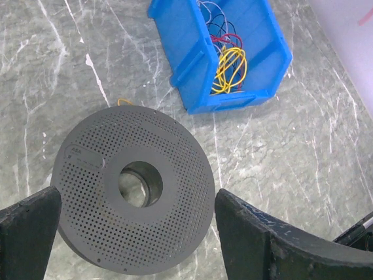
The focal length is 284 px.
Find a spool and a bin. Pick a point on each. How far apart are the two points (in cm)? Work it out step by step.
Spool: pixel (88, 197), depth ≈ 30.3 cm
Bin: pixel (186, 55), depth ≈ 40.5 cm
Offset in the image plane ≈ 22.4 cm
Depth offset = 40.5 − 30.3 = 10.2 cm
Straight-line distance = √(offset in the image plane² + depth offset²) = √(22.4² + 10.2²) = 24.6 cm
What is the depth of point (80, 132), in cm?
32.0
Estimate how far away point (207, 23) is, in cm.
52.9
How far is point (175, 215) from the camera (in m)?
0.33
